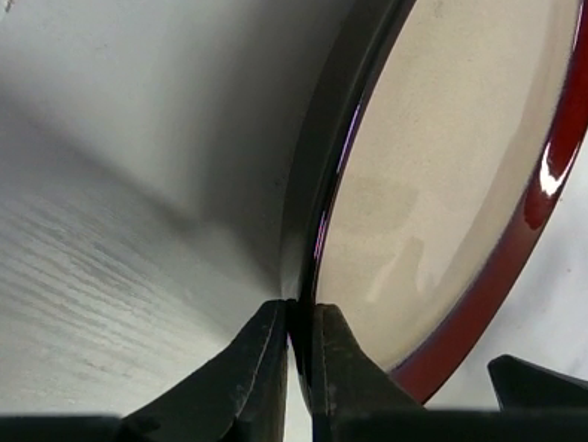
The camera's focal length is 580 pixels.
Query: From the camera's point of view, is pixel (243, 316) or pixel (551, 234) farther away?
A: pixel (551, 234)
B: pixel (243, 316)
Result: A: pixel (551, 234)
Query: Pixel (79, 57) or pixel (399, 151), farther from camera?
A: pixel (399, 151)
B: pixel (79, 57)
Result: A: pixel (399, 151)
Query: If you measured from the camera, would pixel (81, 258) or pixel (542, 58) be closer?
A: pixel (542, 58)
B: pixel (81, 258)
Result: B: pixel (81, 258)
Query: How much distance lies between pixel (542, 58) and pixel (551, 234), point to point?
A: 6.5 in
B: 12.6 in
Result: A: 6.5 in
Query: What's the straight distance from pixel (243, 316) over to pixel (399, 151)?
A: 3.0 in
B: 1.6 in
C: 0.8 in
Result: A: 3.0 in
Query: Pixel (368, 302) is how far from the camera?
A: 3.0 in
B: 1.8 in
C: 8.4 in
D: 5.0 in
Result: C: 8.4 in
